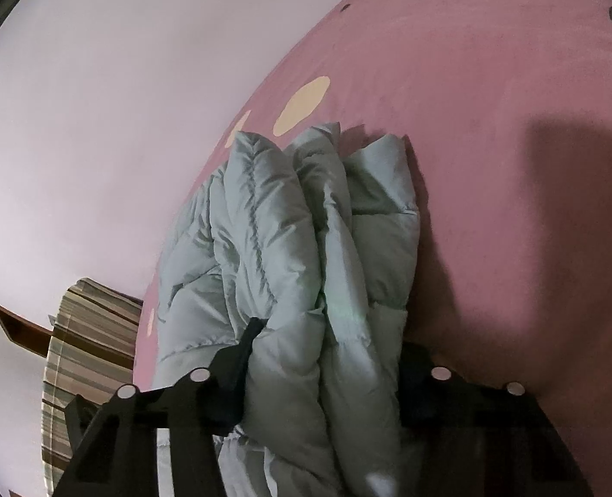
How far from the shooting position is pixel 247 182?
0.124m

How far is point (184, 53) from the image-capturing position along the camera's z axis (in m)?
0.439

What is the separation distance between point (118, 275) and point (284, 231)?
121.4cm

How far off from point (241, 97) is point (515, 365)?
0.678 meters

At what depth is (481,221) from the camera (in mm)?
92

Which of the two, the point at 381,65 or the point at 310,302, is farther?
the point at 381,65

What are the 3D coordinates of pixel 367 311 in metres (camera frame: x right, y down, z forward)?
(0.021, 0.022, 0.089)

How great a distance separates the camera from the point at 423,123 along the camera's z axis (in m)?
0.135

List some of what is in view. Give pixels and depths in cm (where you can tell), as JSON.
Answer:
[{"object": "brown shelf", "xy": [11, 318]}, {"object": "striped cloth", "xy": [88, 357]}, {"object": "jacket", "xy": [300, 236], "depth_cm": 10.5}, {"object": "pink sheet", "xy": [490, 140], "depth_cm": 9.7}]

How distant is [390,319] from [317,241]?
0.043 m

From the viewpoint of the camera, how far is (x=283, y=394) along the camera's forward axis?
7.7 cm

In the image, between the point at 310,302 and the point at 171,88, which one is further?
the point at 171,88

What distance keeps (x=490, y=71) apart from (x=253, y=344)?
193mm

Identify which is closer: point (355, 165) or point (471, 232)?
point (471, 232)

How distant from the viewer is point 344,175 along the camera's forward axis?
5.04 inches

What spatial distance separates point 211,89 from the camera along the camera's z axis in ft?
1.721

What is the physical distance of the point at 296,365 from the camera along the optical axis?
3.25 inches

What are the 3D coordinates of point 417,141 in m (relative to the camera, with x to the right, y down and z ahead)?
(0.063, -0.063, 0.135)
